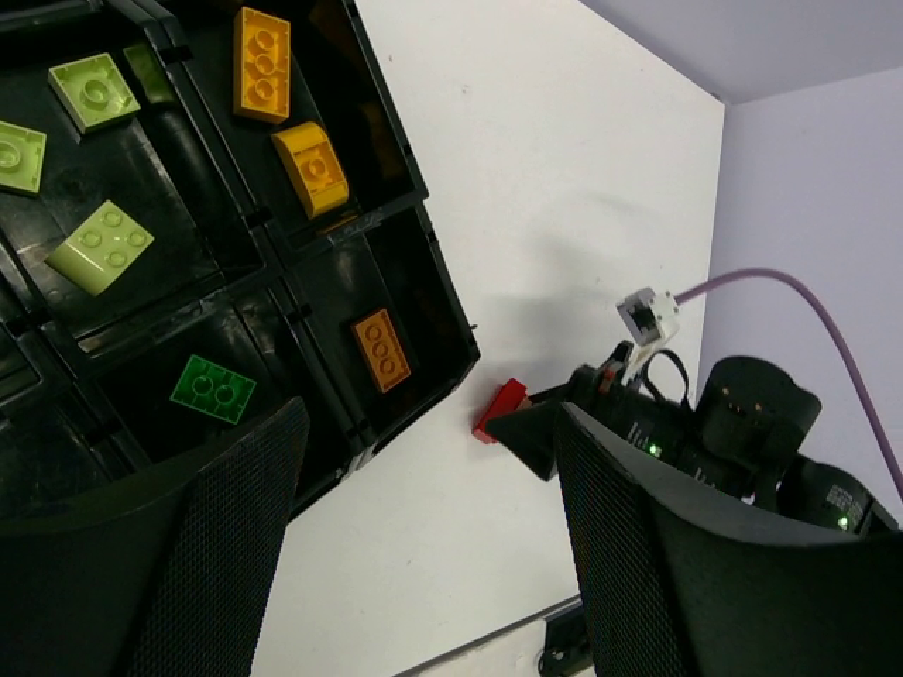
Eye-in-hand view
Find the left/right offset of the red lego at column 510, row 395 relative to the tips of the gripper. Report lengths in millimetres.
right 62
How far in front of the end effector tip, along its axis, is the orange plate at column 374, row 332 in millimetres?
213
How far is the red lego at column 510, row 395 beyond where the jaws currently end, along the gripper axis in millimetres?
223
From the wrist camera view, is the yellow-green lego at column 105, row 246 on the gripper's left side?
yes
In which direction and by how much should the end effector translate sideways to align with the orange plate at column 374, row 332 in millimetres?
left 58
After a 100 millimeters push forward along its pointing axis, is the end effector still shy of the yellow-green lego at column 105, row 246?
yes
